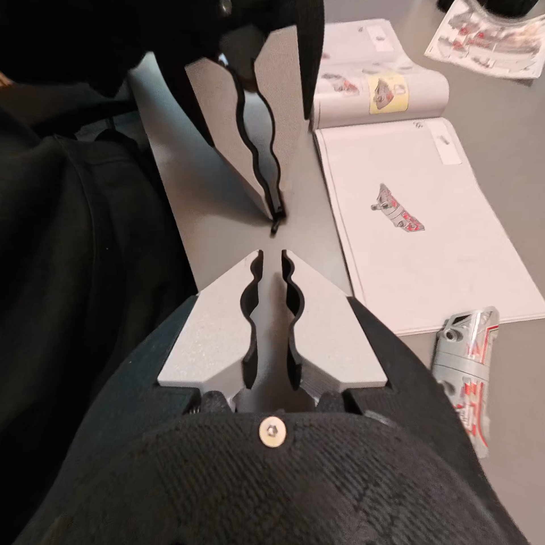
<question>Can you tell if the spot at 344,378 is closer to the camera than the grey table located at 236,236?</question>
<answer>yep</answer>
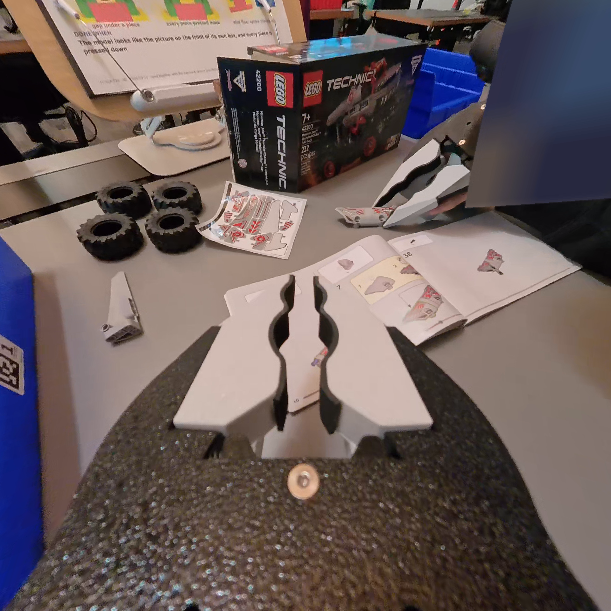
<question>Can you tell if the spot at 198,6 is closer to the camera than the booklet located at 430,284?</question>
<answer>nope</answer>
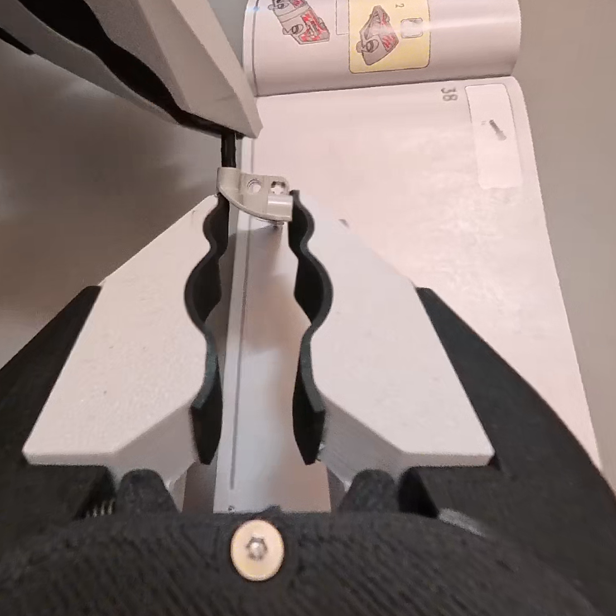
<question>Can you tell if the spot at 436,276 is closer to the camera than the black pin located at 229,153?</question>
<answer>nope</answer>
